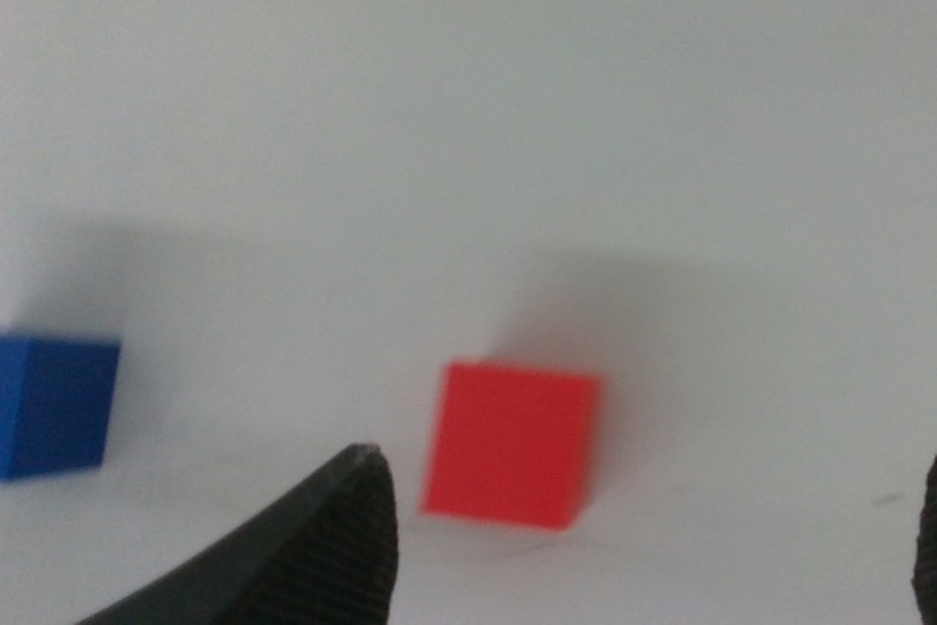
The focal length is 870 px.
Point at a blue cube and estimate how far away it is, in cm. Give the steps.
Position in the image: (56, 404)
Edges: (57, 337), (57, 474)
Apparent size = 474 - 337 = 137 px
Physical size: about 5.2 cm
Distance = focal length * physical size / apparent size = 870 * 5.2 / 137 = 33.0 cm
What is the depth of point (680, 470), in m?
0.32
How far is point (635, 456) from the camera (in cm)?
32.5
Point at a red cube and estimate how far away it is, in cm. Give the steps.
Position in the image: (510, 443)
Edges: (503, 524), (525, 363)
Apparent size = sqrt((525 - 503)^2 + (524 - 363)^2) = 162 px
Physical size: about 4.8 cm
Distance = focal length * physical size / apparent size = 870 * 4.8 / 162 = 25.8 cm
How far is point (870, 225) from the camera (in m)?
0.33
